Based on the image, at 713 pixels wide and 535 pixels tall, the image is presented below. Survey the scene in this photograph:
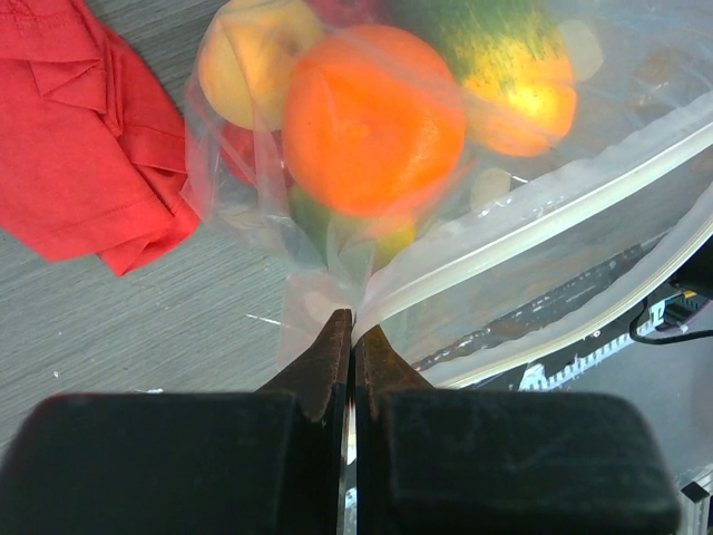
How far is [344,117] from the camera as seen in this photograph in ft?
0.54

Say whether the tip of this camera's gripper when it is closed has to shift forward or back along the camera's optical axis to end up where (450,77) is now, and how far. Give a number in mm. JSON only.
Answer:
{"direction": "forward", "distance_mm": 24}

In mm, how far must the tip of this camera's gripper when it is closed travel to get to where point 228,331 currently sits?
222

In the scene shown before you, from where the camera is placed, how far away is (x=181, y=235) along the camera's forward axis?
29.6 cm

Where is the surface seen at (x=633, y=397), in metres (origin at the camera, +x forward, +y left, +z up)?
(0.567, -0.362, -0.168)

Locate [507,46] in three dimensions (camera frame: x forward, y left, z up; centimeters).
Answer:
(18.0, -6.2, 9.3)

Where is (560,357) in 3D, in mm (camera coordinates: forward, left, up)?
(482, -227, -97)

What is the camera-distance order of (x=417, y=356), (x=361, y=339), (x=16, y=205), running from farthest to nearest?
(x=417, y=356), (x=16, y=205), (x=361, y=339)

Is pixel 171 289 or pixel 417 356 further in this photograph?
pixel 417 356

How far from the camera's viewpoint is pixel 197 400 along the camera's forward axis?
0.04 meters

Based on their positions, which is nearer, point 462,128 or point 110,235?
point 462,128

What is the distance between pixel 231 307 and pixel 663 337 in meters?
0.51

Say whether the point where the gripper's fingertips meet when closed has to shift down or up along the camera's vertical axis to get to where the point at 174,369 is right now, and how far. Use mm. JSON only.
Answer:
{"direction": "down", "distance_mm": 62}

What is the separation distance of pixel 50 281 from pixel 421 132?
268 mm

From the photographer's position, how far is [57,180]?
253 millimetres

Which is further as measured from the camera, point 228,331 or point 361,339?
point 228,331

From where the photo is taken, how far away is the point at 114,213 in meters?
0.27

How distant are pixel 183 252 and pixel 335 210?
0.17 m

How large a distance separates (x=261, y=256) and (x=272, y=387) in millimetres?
253

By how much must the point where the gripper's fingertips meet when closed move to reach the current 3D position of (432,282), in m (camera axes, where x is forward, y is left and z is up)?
(-0.022, -0.024, 0.013)

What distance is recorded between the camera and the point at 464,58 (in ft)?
0.58

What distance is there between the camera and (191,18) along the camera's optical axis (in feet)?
0.85

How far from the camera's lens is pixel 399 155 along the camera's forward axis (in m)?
0.17

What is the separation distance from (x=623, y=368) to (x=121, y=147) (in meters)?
0.58

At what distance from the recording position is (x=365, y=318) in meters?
0.13

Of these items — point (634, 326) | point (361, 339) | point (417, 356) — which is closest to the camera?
point (361, 339)

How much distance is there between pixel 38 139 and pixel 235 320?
17.3cm
